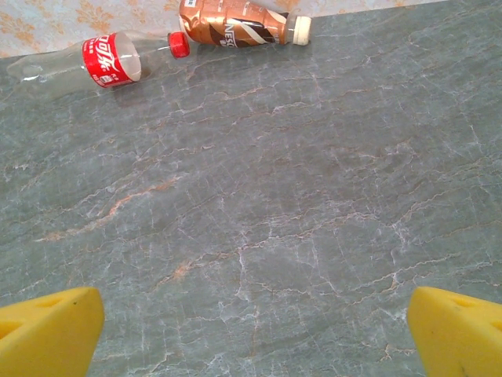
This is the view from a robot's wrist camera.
Input: In the image from the wrist camera, what shift lines the gripper up on the small bottle at x=121, y=58?
Output: 6.6 inches left, 1.9 inches up
Input: how much further forward from the fingertips to the red label at x=100, y=55
Output: 13.4 inches
Input: How far forward along the tool axis does the brown bottle at x=222, y=23 sit relative to the gripper's fingertips?
Output: 14.0 inches
